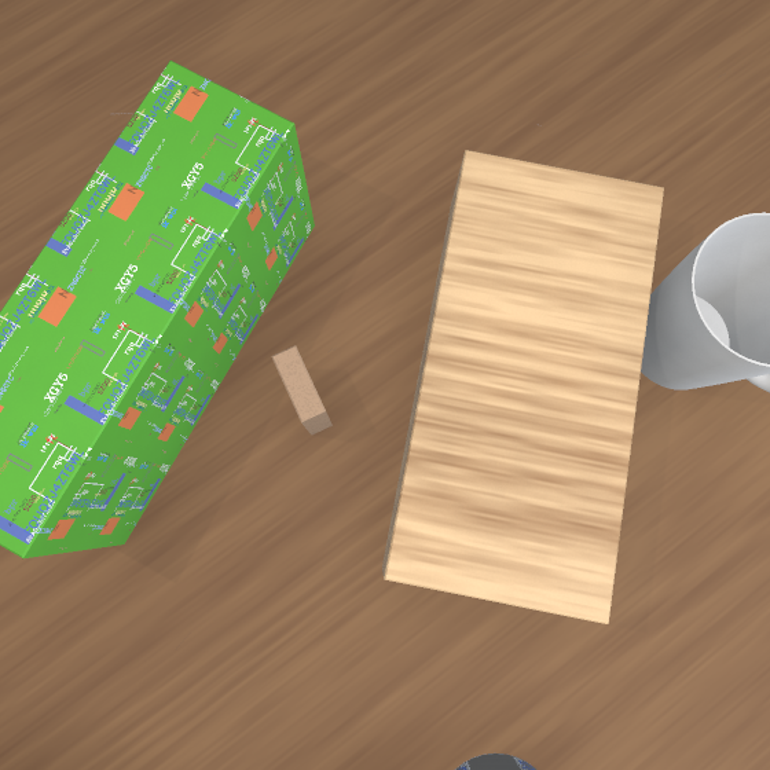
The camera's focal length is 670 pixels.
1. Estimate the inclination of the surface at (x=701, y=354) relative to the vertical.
3 deg
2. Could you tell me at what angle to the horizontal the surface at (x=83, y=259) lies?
0 deg
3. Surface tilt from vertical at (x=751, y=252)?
4 deg
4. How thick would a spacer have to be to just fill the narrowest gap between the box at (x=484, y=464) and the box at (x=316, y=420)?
4 centimetres
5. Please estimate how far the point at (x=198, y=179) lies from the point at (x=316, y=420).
13 centimetres
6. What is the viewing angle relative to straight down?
11 deg
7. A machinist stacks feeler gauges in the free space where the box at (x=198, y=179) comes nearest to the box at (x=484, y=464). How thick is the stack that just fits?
8 centimetres
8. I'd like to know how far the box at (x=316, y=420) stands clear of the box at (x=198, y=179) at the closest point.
3 centimetres
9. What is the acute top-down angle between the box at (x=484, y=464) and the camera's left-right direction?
79 deg
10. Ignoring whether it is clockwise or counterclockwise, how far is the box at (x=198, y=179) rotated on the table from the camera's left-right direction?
62 deg
